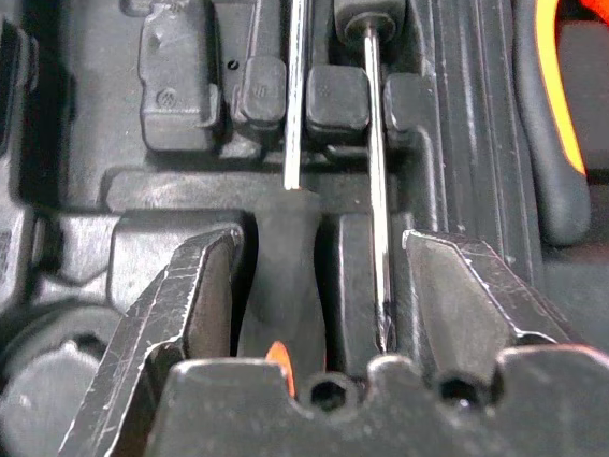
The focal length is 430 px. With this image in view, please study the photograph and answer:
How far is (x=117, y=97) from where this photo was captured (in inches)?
5.42

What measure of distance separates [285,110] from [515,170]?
0.063 metres

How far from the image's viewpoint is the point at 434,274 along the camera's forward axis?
0.321 feet

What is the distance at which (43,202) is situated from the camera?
4.67 inches

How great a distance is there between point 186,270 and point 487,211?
0.245 feet

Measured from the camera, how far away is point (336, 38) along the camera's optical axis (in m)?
0.133

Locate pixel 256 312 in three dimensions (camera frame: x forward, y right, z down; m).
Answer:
(0.104, -0.012, 0.021)

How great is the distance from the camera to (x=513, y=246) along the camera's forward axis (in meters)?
0.106

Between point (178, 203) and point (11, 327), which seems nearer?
point (11, 327)

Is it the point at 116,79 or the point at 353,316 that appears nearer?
the point at 353,316

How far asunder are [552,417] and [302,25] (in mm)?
114

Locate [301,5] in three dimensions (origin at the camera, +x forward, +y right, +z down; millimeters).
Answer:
(125, -1, -65)

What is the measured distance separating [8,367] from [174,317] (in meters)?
0.074

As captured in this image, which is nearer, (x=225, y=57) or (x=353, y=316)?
(x=353, y=316)

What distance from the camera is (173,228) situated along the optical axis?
10.9 cm

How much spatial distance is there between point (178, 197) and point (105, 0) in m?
0.077

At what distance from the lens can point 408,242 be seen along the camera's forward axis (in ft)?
0.362

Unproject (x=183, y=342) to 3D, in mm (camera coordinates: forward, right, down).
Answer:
(63, -18, 17)

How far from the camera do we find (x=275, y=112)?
118 mm

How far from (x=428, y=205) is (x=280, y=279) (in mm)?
44

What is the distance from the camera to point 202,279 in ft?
0.259
